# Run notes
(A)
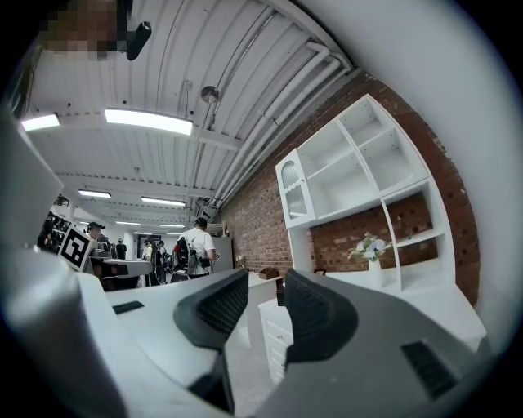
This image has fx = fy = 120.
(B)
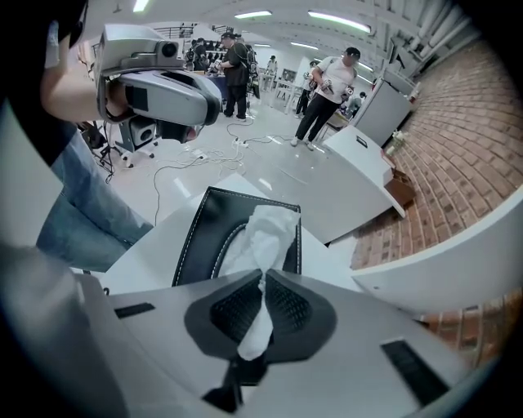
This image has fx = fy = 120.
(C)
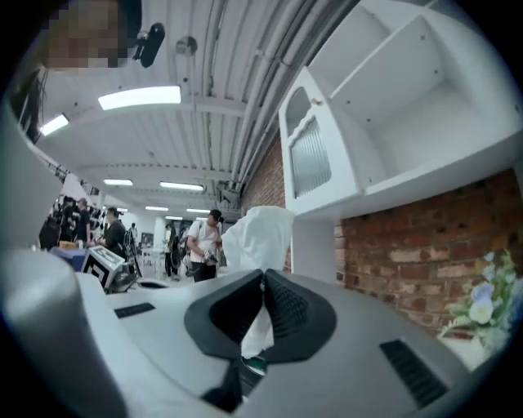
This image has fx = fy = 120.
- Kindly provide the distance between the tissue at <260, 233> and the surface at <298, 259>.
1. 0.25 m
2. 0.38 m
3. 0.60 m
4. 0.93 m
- 2. 0.38 m
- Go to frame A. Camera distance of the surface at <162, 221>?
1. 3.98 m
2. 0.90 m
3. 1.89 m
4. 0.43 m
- 1. 3.98 m
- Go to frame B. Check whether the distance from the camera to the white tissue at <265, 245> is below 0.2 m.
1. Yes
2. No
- 1. Yes
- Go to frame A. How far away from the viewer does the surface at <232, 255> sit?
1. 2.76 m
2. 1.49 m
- 1. 2.76 m
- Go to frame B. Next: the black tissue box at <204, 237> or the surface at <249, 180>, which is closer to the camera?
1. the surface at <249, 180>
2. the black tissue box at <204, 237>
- 2. the black tissue box at <204, 237>
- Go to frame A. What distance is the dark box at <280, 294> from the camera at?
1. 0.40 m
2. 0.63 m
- 2. 0.63 m
